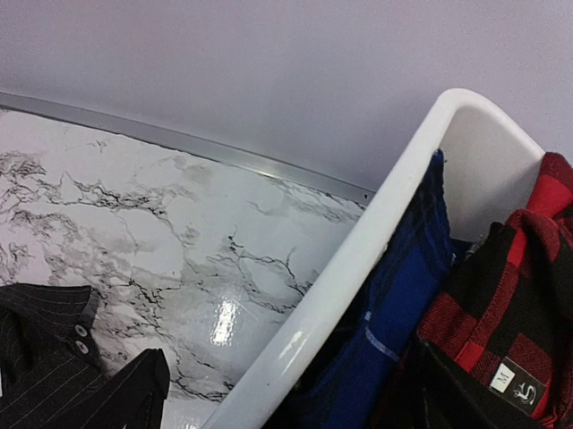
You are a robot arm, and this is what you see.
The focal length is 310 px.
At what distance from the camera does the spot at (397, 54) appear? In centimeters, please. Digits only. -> 18.4
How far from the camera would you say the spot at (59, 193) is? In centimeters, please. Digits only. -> 24.4
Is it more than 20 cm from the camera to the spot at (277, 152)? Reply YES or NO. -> YES.
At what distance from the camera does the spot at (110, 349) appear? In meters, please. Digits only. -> 0.199
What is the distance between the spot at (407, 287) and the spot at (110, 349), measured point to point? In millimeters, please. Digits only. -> 215
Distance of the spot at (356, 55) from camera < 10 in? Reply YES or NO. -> YES.
